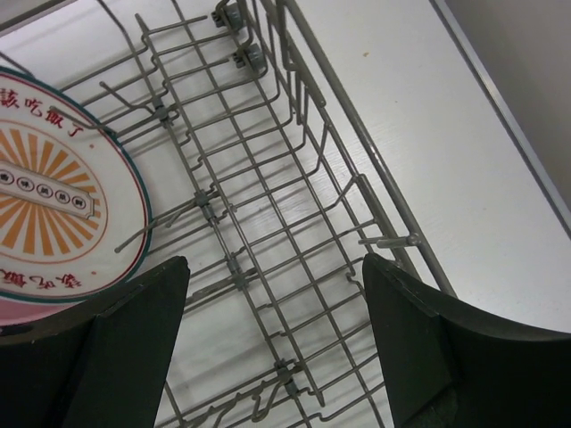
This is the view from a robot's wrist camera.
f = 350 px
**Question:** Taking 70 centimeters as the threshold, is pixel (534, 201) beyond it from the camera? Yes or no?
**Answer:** no

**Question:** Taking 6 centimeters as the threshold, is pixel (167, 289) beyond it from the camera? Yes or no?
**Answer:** yes

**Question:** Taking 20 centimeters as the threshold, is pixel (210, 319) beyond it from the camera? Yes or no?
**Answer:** yes

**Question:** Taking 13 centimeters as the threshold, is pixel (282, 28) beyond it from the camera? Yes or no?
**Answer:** yes

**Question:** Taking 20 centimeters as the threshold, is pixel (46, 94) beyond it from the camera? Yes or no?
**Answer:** yes

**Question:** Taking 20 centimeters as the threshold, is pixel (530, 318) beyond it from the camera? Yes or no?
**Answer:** yes

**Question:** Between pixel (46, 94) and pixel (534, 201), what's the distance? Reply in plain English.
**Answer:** About 50 centimeters apart.

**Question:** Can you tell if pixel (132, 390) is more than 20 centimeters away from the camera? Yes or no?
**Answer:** no

